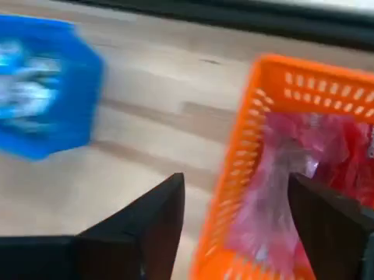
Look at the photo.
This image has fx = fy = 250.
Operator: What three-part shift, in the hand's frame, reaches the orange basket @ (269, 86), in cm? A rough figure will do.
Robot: right: 3; up: 3; forward: 8
